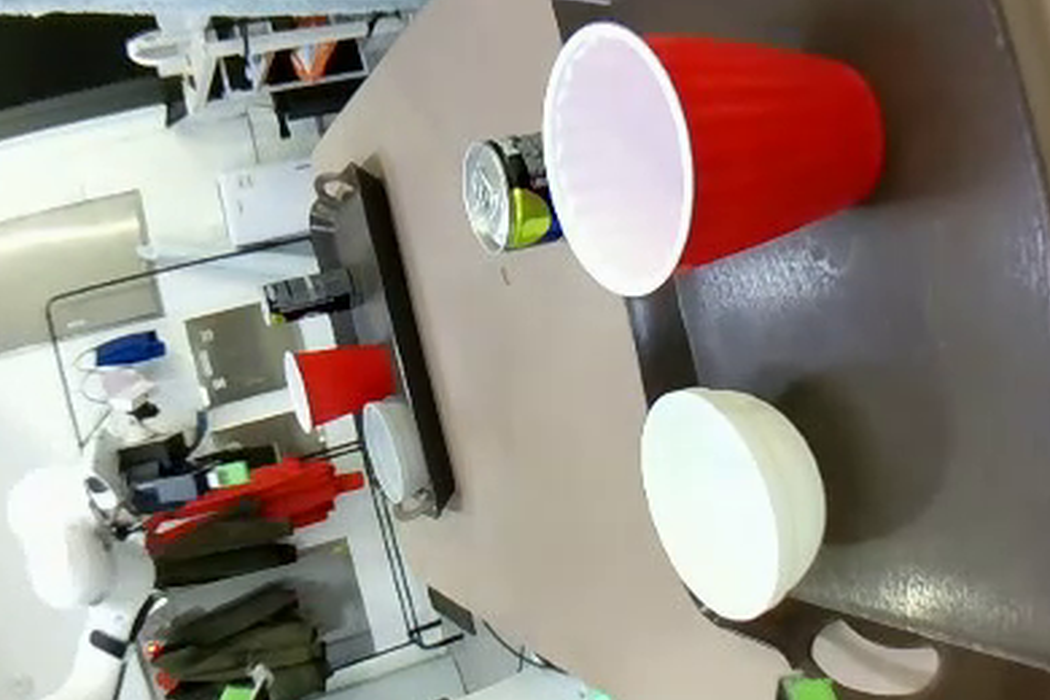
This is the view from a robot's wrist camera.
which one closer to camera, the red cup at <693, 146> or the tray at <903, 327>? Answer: The red cup.
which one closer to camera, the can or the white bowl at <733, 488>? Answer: The white bowl.
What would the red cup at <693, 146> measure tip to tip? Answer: 129 millimeters.
